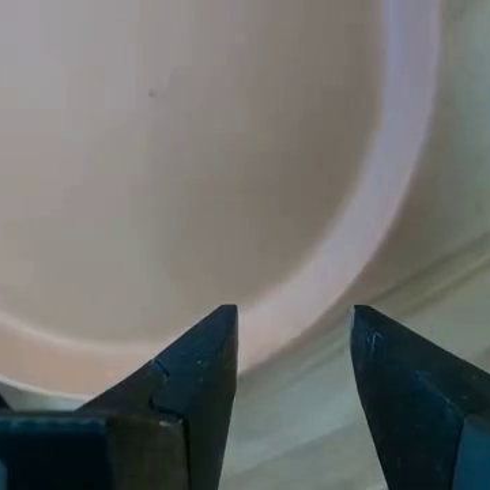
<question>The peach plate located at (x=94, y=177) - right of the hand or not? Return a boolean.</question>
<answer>false</answer>
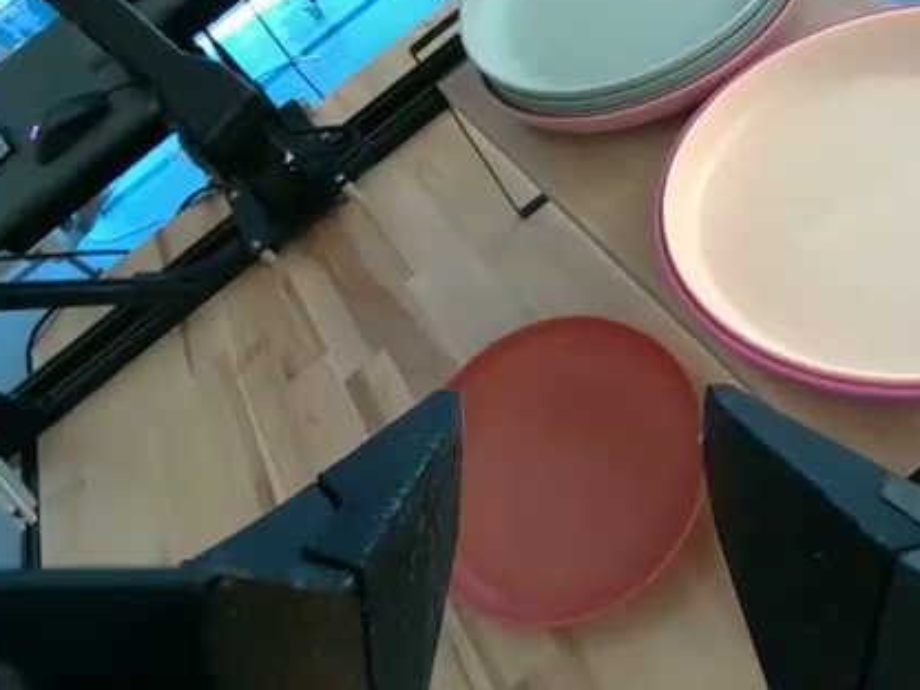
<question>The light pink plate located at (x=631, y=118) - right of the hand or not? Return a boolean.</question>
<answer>true</answer>
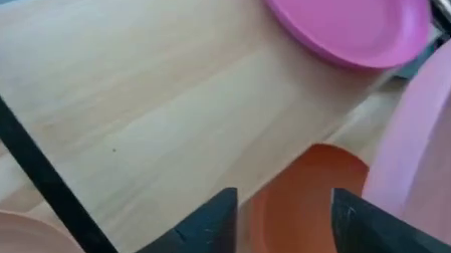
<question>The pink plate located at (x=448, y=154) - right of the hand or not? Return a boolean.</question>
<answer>true</answer>
